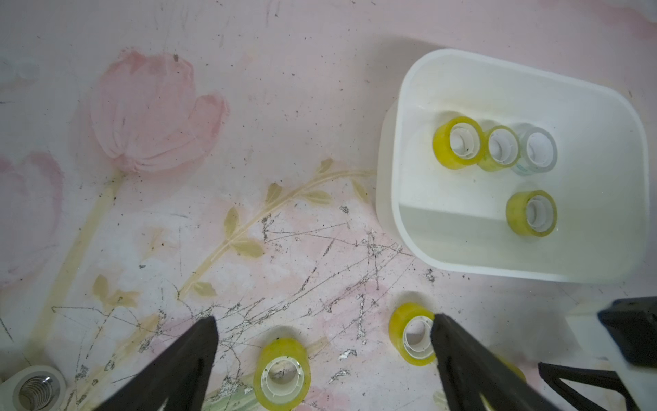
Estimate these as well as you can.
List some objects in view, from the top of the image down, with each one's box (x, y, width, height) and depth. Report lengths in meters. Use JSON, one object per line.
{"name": "white plastic bin", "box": [376, 49, 273, 234], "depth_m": 0.244}
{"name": "yellow tape roll", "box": [433, 116, 51, 53], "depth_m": 0.251}
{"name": "yellow tape roll", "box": [477, 126, 43, 46], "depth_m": 0.256}
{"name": "clear tape roll", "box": [512, 127, 46, 49], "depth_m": 0.255}
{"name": "yellow tape roll", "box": [506, 190, 51, 47], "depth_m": 0.249}
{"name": "yellow tape roll", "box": [389, 303, 47, 63], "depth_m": 0.215}
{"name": "yellow tape roll", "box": [254, 338, 57, 73], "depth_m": 0.195}

